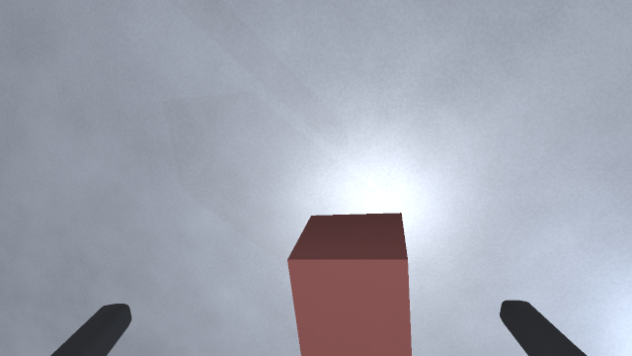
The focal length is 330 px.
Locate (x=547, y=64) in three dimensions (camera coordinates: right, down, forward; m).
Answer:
(0.063, -0.031, 0.092)

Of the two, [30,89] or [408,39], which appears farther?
[30,89]

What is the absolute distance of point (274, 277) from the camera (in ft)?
0.419

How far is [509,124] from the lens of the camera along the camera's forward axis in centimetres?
9.8

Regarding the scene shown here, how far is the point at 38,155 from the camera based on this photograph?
5.25 inches

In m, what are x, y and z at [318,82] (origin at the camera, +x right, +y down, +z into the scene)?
(0.001, -0.030, 0.105)

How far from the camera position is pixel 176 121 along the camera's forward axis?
118 mm

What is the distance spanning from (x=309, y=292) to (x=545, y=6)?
0.098 m

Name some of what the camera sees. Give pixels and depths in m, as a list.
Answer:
- block (352,286): 0.087 m

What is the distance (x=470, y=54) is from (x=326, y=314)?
0.272 feet

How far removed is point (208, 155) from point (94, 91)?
0.048 m

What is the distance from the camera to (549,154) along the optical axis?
9.8cm

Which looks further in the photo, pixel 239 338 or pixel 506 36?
pixel 239 338

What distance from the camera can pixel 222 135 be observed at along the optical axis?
0.116m

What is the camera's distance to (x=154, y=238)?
13.4 centimetres

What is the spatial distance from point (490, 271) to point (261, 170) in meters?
0.084

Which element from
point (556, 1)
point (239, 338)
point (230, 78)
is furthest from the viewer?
point (239, 338)

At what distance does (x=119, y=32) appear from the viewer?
0.113 metres
